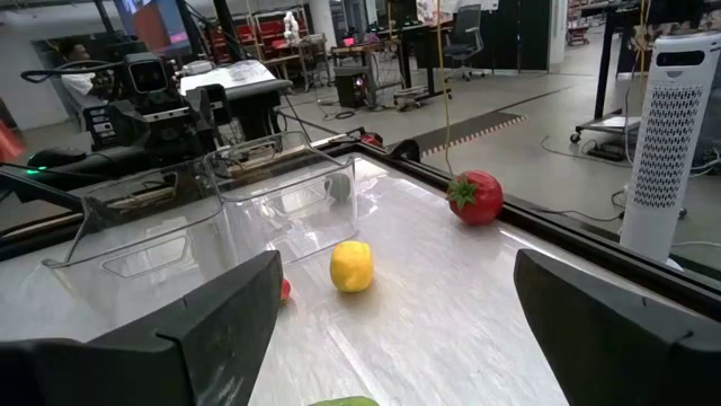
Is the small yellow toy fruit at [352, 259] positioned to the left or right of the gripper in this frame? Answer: left
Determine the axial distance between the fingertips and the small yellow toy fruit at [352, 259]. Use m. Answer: 0.238 metres
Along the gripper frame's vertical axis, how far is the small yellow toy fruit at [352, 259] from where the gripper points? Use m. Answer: 0.132 metres down
